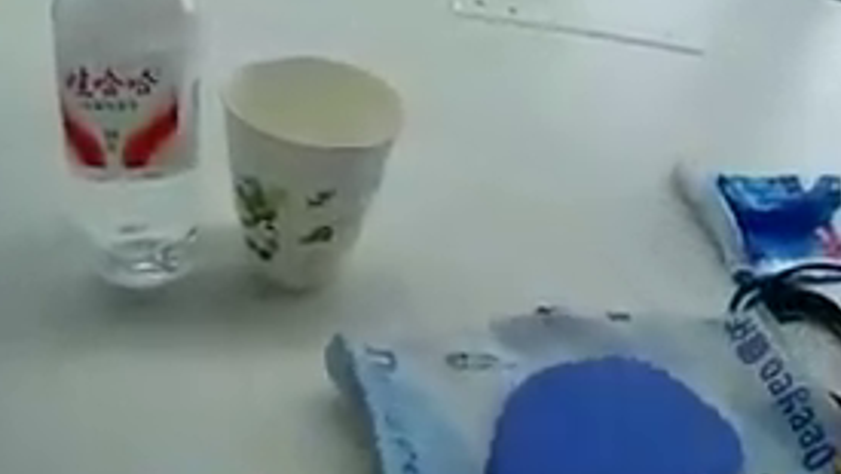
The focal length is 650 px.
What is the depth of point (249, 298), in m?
0.260
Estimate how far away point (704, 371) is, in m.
0.282
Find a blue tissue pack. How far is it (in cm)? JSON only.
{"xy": [781, 221], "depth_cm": 39.3}
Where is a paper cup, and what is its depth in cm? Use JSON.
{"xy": [295, 163], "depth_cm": 22.4}
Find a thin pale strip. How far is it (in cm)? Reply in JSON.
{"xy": [579, 35], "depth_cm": 61.2}
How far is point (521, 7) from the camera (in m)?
0.633
